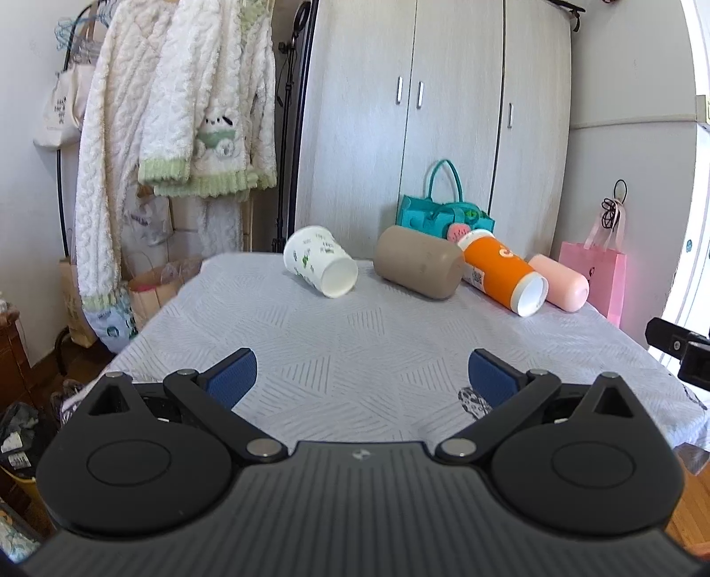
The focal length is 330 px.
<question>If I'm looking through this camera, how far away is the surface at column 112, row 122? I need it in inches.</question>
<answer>Maybe 24.5in.</answer>
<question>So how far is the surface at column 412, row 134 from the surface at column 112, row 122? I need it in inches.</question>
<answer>About 36.5in apart.</answer>
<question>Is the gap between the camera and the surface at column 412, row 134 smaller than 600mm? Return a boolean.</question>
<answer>false</answer>
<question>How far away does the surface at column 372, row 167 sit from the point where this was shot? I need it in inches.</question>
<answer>41.5in.</answer>
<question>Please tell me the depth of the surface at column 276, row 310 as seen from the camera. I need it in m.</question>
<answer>The camera is 0.337m from the surface at column 276, row 310.</answer>
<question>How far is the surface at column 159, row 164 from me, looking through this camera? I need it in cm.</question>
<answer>The depth is 55.8cm.</answer>
